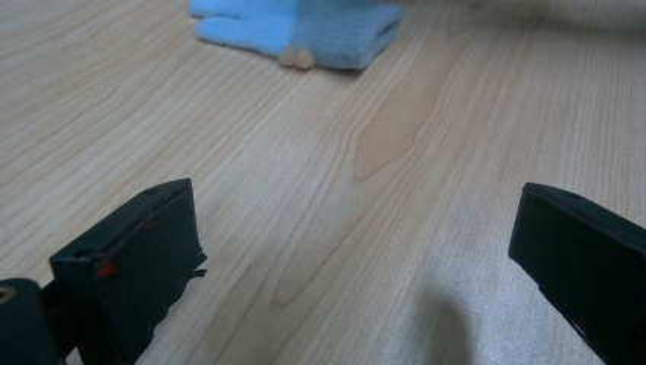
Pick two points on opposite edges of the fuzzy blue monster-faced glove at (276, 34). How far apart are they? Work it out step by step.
Physical size ≈ 11.5 cm
Endpoints: (197, 34), (395, 34)
Size in the image = 395 - 197 = 198 px
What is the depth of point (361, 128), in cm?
15.5
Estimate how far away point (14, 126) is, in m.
0.15
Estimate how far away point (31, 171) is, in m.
0.13
